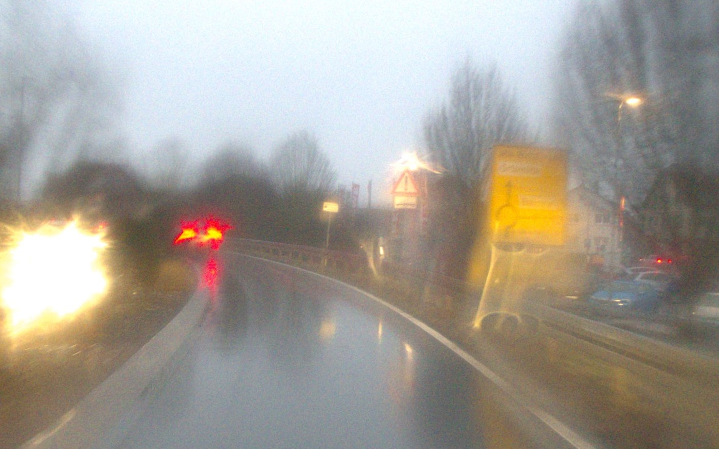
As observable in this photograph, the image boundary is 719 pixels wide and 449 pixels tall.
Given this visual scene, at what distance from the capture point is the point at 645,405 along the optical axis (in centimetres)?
751

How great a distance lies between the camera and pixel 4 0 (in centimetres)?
715

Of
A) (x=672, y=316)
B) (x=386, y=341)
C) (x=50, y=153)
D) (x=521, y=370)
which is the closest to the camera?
(x=50, y=153)

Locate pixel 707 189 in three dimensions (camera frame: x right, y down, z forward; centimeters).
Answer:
(548, -52, 1330)

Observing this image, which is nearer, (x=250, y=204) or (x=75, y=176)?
(x=75, y=176)

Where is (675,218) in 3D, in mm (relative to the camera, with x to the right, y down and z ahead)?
(5030, -93, 13448)

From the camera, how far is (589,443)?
6229 mm

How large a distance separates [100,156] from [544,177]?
9.69 m

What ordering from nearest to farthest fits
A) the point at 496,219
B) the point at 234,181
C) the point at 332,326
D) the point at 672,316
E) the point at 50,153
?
the point at 50,153 → the point at 672,316 → the point at 496,219 → the point at 332,326 → the point at 234,181

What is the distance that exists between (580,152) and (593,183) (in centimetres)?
58

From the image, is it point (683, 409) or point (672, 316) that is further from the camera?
point (672, 316)

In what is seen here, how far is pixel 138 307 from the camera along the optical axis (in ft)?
45.1

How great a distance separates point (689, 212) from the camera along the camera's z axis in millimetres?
13160

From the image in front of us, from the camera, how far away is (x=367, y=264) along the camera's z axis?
71.1 feet

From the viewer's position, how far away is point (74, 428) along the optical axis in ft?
19.0

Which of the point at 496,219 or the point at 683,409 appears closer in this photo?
the point at 683,409

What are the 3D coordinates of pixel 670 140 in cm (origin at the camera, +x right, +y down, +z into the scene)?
(450, -115, 1224)

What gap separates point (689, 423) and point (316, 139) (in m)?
44.0

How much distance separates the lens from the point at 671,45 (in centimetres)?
1201

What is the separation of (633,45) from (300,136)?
123ft

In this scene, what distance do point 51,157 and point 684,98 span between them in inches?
346

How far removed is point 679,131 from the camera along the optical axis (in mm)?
12567

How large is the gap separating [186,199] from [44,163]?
637 inches
